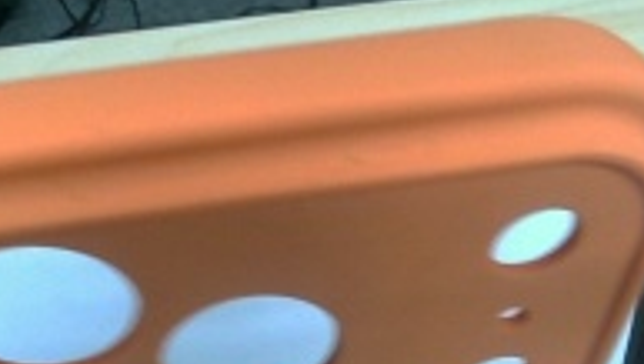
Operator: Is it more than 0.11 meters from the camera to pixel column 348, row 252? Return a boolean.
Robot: false
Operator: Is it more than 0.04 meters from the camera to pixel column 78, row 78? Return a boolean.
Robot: true
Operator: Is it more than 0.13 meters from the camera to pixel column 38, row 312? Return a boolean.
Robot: true
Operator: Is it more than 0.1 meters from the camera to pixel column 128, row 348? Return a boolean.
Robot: false
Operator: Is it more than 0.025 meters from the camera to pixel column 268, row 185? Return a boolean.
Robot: true
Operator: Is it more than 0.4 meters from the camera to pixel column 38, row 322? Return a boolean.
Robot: false
